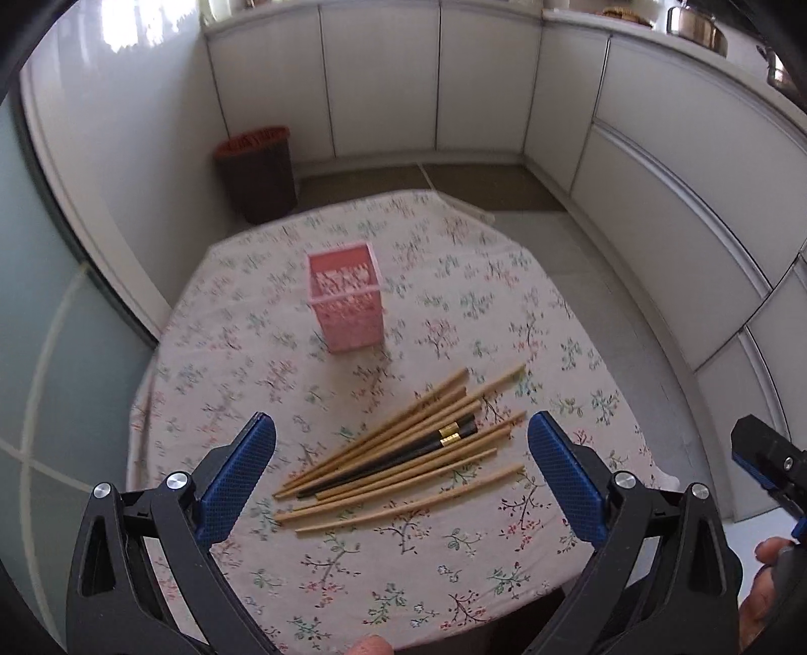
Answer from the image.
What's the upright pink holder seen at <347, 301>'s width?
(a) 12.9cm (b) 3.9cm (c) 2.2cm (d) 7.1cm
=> (d) 7.1cm
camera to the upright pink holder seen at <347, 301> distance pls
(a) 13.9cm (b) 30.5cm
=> (b) 30.5cm
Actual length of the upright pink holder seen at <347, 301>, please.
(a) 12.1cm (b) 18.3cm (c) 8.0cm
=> (a) 12.1cm
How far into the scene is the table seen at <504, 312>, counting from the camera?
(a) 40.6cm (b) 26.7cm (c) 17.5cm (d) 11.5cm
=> (a) 40.6cm
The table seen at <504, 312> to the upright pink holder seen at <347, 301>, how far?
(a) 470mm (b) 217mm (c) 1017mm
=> (b) 217mm
